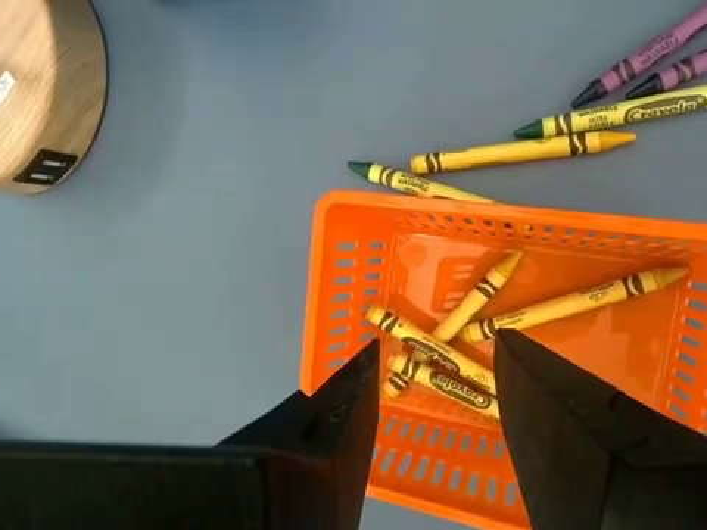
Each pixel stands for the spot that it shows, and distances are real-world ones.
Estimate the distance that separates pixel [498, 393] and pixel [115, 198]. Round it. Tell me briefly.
The distance is about 26 centimeters.
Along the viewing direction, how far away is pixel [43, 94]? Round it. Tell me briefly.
Close to 26 centimeters.
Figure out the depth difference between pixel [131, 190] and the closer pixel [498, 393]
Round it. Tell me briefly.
19 centimeters farther.
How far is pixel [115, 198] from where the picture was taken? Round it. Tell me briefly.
About 29 centimeters.
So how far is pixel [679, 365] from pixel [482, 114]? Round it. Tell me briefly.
Roughly 13 centimeters.
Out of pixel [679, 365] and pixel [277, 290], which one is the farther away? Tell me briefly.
Pixel [277, 290], by depth.
